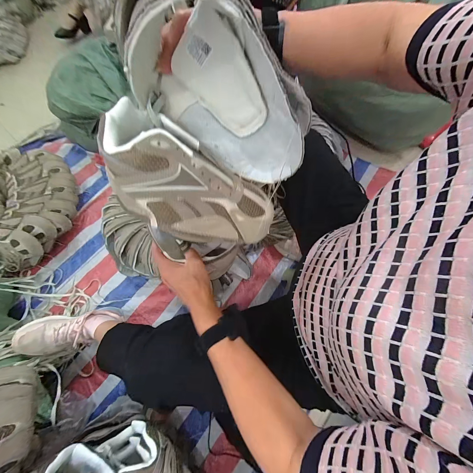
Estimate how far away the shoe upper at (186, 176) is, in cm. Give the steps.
Edges: (101, 118), (262, 240)
Real size ≈ 25.7 cm
Size in the image = √((262 - 101)² + (240 - 118)²) = 202 px
Focal length ≈ 220 px
Depth = focal length · real size / size in the image = 220 · 25.7 / 202 = 28.0 cm
